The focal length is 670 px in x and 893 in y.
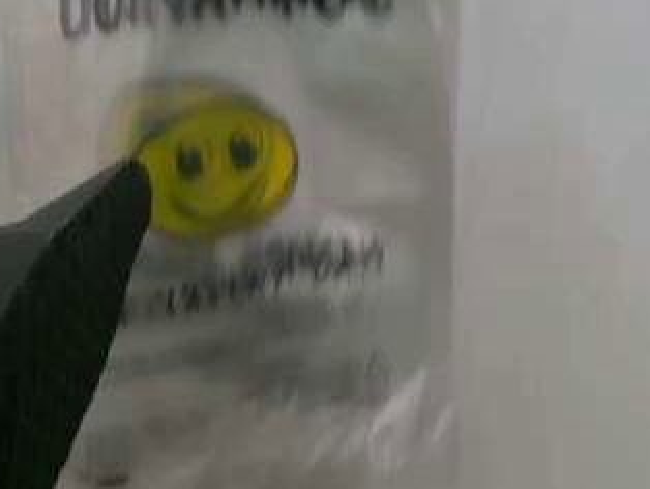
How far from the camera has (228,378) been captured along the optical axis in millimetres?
444

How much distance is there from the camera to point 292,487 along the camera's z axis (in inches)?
19.35

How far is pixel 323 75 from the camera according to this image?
43.9 centimetres

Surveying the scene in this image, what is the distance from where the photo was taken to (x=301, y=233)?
0.456 meters

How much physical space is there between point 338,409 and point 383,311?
0.061m

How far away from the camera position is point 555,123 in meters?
0.448

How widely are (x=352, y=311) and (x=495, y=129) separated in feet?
0.453

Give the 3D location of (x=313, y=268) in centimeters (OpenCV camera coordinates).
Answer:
(-0.7, 1.2, 46.4)

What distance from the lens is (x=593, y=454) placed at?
1.685 ft

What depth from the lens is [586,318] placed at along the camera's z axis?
0.484 metres

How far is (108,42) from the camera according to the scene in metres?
0.416

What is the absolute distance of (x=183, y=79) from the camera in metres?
0.408

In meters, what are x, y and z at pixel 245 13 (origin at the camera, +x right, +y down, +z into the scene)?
(-0.049, -0.108, 0.415)

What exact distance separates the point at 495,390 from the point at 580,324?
2.89 inches

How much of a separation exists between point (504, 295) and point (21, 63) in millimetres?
355

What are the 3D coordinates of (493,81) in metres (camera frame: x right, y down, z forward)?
(0.115, -0.082, 0.447)

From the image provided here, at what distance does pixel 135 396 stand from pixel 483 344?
9.73 inches

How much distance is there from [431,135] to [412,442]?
177mm
